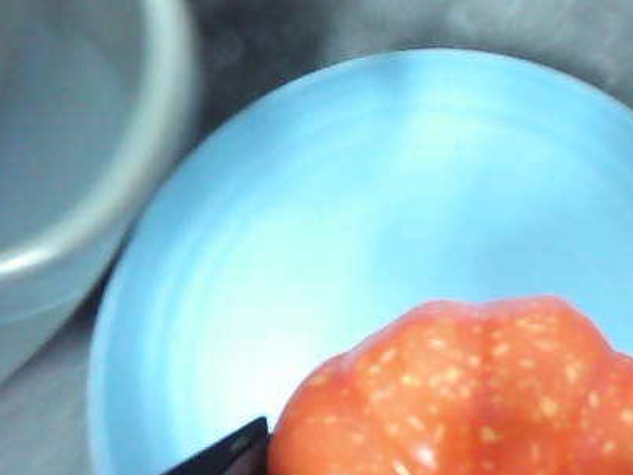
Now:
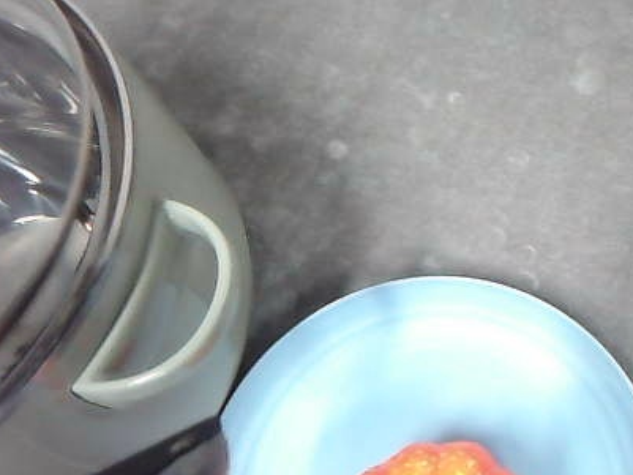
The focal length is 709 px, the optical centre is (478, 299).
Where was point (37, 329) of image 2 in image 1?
out of view
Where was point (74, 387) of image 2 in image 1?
out of view
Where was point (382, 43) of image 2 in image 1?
out of view
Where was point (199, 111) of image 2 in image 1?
out of view
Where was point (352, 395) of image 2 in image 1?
[333, 217]
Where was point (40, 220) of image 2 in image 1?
out of view
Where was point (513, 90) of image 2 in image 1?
out of view
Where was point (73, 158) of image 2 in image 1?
out of view
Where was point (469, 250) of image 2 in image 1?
[521, 6]
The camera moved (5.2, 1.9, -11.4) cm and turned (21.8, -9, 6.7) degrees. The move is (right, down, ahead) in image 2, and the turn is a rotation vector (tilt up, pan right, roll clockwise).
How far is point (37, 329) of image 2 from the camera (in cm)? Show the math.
Same point in image 1: out of view, so can't triangulate
Depth: about 21.9 cm
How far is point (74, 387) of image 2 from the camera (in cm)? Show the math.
Same point in image 1: out of view, so can't triangulate
Depth: about 22.4 cm
